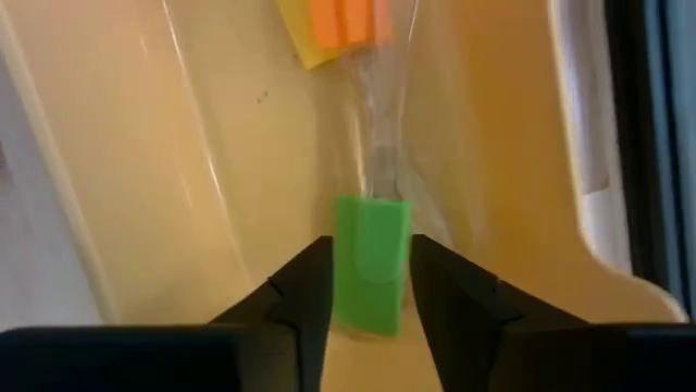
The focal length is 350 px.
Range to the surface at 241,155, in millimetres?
144 millimetres from the camera.
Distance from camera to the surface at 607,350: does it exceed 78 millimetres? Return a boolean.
False
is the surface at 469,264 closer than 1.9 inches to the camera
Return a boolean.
False
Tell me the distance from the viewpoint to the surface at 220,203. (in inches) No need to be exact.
It's roughly 6 inches from the lens.
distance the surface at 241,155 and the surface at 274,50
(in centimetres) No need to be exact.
I'd say 4 centimetres.
